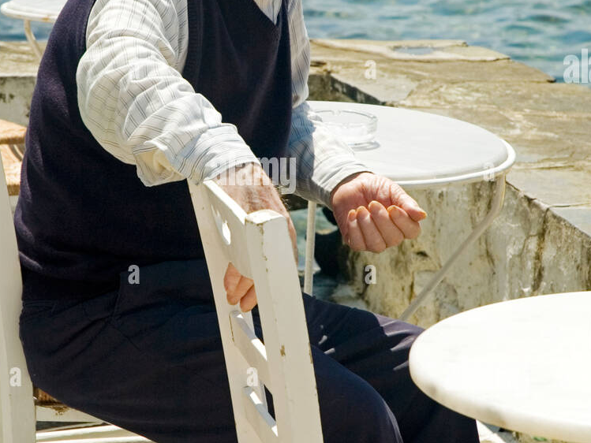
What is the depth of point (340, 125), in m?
5.437
